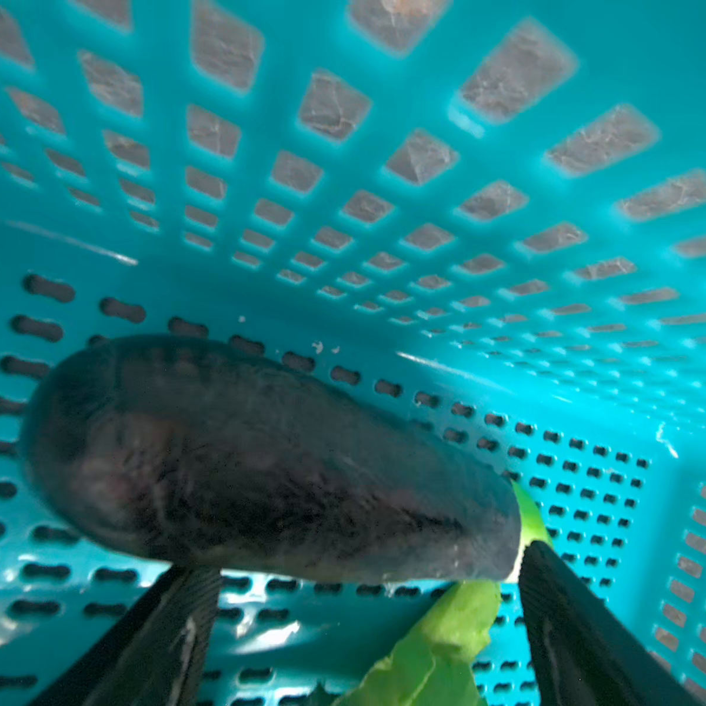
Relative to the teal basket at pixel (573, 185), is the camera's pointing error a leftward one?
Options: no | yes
yes
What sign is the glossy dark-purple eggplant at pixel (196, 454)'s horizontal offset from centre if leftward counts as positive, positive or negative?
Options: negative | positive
positive
